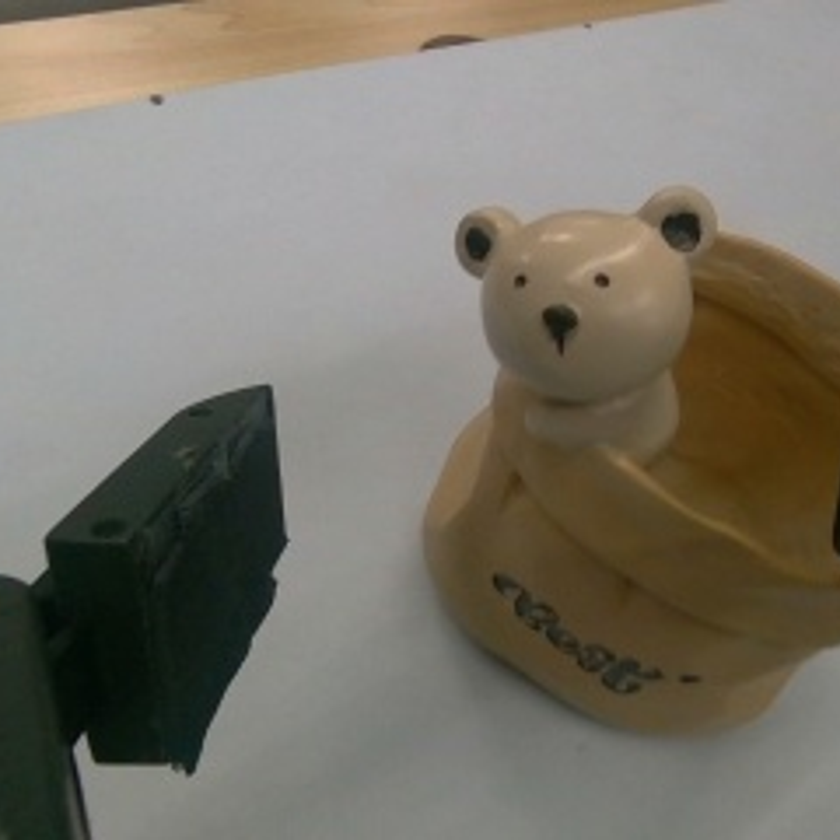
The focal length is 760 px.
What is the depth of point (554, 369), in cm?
9.8
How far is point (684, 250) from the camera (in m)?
0.100
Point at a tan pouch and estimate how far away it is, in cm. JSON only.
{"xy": [649, 582], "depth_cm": 11.4}
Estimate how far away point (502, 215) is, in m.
0.108
